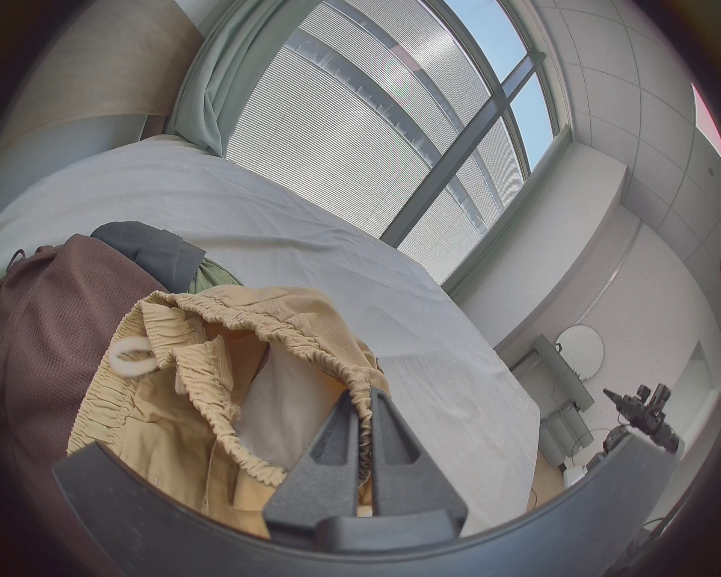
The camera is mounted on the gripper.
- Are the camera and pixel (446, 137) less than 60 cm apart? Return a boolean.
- False
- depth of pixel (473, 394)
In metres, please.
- Roughly 0.437 m.
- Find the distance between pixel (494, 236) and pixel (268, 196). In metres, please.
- Roughly 2.062 m.
